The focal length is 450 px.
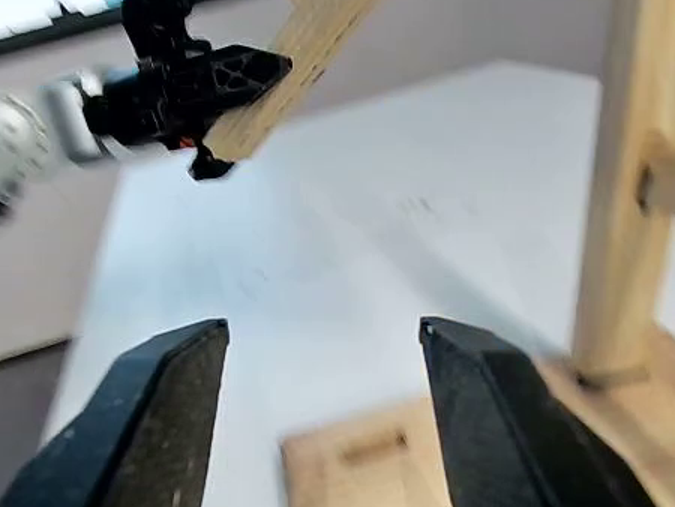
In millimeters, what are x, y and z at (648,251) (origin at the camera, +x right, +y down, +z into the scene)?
(146, -1, 214)

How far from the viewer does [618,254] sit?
215 mm

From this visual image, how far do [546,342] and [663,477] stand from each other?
116 mm

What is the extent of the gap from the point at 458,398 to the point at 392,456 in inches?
6.18

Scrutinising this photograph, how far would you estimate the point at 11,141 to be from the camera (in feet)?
1.062

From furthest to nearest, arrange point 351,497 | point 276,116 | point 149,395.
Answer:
1. point 276,116
2. point 351,497
3. point 149,395

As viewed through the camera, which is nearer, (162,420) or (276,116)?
(162,420)

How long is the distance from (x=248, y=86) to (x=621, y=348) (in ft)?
0.802

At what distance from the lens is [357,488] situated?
20.7cm

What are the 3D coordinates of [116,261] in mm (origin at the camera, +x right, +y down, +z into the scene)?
(-259, 11, 539)

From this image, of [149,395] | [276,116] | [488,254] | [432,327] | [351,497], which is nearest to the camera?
[149,395]

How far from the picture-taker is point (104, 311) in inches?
17.76

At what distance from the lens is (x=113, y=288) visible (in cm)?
48.7

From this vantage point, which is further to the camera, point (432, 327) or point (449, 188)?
point (449, 188)

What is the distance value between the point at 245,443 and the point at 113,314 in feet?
0.787

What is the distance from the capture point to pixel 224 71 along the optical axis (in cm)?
26.4

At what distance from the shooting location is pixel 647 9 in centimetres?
17.8

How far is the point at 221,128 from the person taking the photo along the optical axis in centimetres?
30.5

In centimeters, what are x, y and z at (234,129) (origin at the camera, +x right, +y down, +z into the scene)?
(-6.6, -7.9, 30.4)

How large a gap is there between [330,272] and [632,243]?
257 mm

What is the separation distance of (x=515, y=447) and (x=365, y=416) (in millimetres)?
195

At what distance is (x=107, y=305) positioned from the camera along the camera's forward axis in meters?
0.458

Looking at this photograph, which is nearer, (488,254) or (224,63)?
(224,63)
